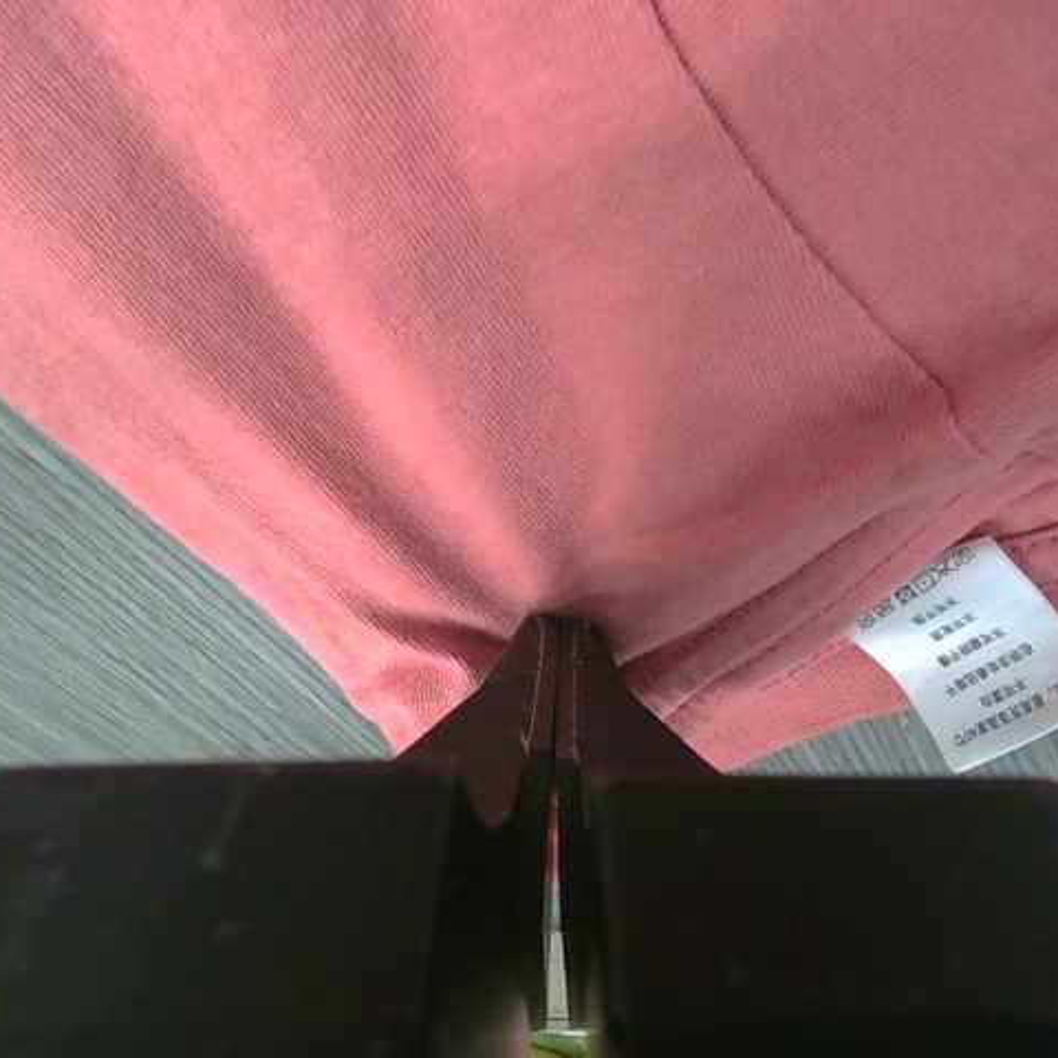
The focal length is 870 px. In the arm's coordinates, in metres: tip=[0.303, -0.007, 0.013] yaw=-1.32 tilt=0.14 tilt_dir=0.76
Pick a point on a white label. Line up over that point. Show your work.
White label: at (973, 640)
Spot straight below the gripper: (560, 632)
Offset right in the picture ≈ 0.064 m
Offset up in the picture ≈ 0.012 m
Picture right, in the arm's axes = (cos(yaw), sin(yaw)) = (cos(-1.32), sin(-1.32)) = (0.248, -0.969)
Picture up, in the arm's axes = (-sin(yaw), cos(yaw)) = (0.969, 0.248)
Move = offset right × picture right + offset up × picture up = 0.064 × (0.248, -0.969) + 0.012 × (0.969, 0.248) = (0.028, -0.059) m
Goal = tip + move = (0.303, -0.007) + (0.028, -0.059) = (0.331, -0.066) m
Length of the move = √(0.028² + (-0.059)²) = 0.065 m
Already lined up (within 0.02 m)? 0.065 ≥ 0.02, so no
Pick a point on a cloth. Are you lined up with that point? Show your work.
Cloth: at (657, 320)
Spot straight below the gripper: (560, 632)
Offset right in the picture ≈ 0.012 m
Offset up in the picture ≈ 0.061 m
Picture right, in the arm's axes = (cos(yaw), sin(yaw)) = (cos(-1.32), sin(-1.32)) = (0.248, -0.969)
Picture up, in the arm's axes = (-sin(yaw), cos(yaw)) = (0.969, 0.248)
Move = offset right × picture right + offset up × picture up = 0.012 × (0.248, -0.969) + 0.061 × (0.969, 0.248) = (0.062, 0.003) m
Goal = tip + move = (0.303, -0.007) + (0.062, 0.003) = (0.365, -0.004) m
Length of the move = √(0.062² + 0.003²) = 0.062 m
Lined up (within 0.02 m)? 0.062 ≥ 0.02, so no
